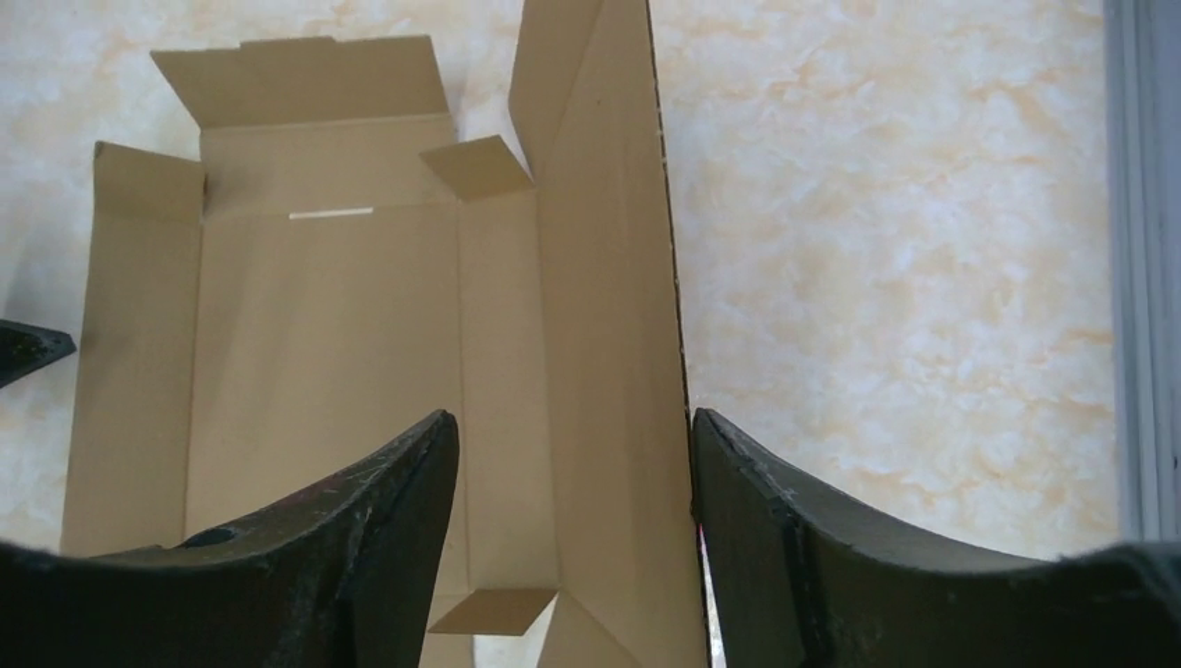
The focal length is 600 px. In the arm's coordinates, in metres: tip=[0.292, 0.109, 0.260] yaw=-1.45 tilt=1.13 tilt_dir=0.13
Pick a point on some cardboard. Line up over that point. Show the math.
Cardboard: at (350, 279)
Going straight down, the gripper lands at: (583, 462)
Gap right in the picture ≈ -0.161 m
Gap up in the picture ≈ 0.125 m
Picture right, in the arm's axes = (cos(yaw), sin(yaw)) = (cos(-1.45), sin(-1.45)) = (0.121, -0.993)
Picture up, in the arm's axes = (-sin(yaw), cos(yaw)) = (0.993, 0.121)
Move = gap right × picture right + gap up × picture up = -0.161 × (0.121, -0.993) + 0.125 × (0.993, 0.121) = (0.105, 0.175) m
Goal = tip + move = (0.292, 0.109) + (0.105, 0.175) = (0.397, 0.284) m
Length of the move = √(0.105² + 0.175²) = 0.204 m
Lined up before moving (within 0.02 m)? 0.204 ≥ 0.02, so no
